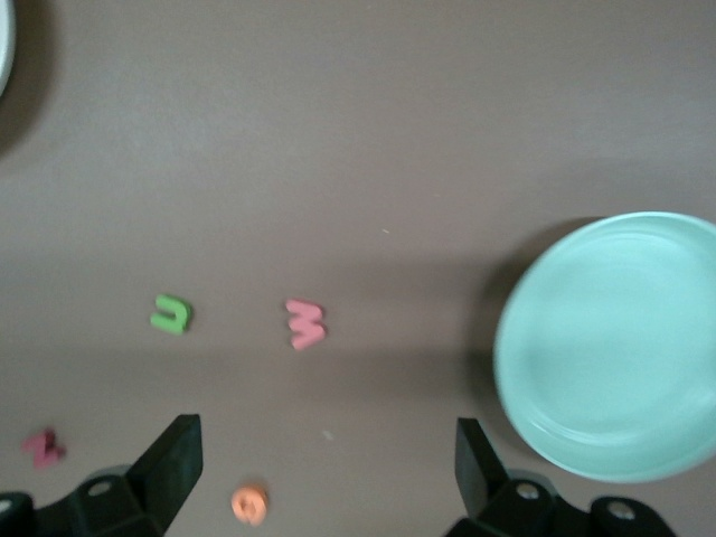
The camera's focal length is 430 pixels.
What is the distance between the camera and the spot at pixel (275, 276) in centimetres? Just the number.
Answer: 31.4
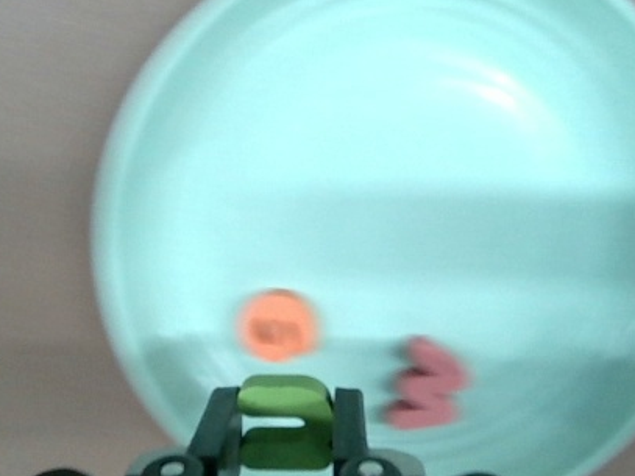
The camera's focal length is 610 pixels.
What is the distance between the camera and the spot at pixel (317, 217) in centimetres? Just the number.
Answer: 20.7
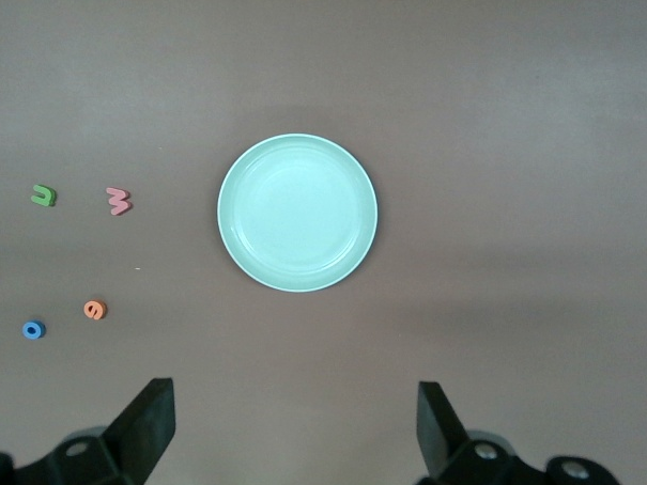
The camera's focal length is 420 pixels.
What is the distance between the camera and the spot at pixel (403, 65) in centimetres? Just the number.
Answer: 50.2
